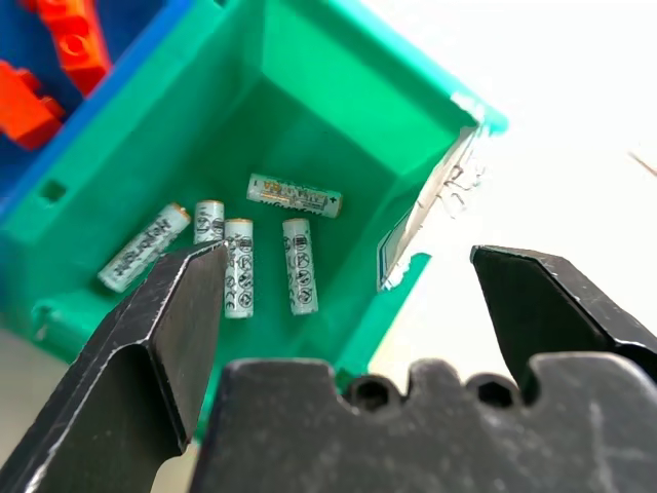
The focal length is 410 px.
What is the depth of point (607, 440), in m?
0.044
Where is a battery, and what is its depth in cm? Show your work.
Position in the image: (149, 243)
Edge pixels: (107, 285), (183, 209)
Size in pixels = √((183 − 107)² + (285 − 209)²) = 107 px
Actual size ≈ 5.0 cm
Depth = focal length × actual size / size in pixels = 410 × 5.0 / 107 = 19.2 cm
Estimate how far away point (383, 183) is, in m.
0.230
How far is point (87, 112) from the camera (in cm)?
13.3
